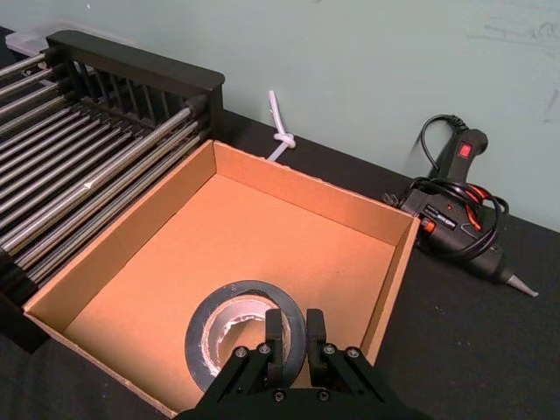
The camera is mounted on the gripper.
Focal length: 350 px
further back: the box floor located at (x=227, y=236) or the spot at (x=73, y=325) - the box floor located at (x=227, y=236)
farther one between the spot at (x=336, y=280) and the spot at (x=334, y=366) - the spot at (x=336, y=280)
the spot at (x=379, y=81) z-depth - 12.8 in
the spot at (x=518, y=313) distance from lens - 10.3 in
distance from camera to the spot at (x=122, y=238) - 10.2 in
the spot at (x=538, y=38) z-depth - 9.7 in
